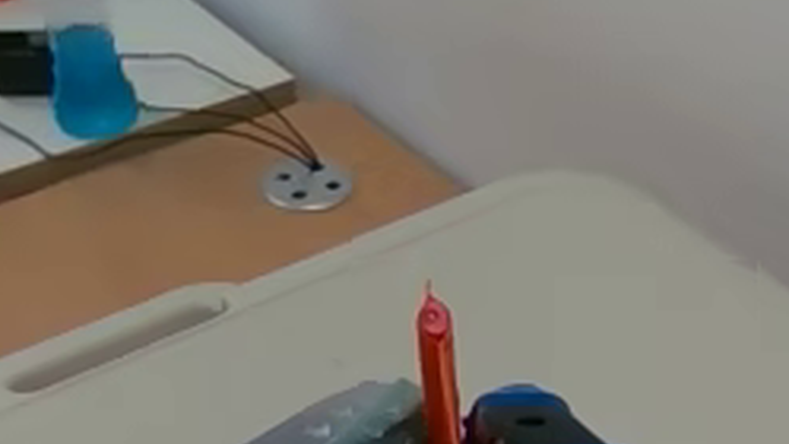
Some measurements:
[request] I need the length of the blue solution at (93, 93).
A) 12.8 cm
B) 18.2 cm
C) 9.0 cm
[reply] C) 9.0 cm
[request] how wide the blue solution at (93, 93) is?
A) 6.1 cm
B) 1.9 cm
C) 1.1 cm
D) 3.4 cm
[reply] A) 6.1 cm
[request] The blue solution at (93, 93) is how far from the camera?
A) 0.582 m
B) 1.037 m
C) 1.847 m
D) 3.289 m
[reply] B) 1.037 m
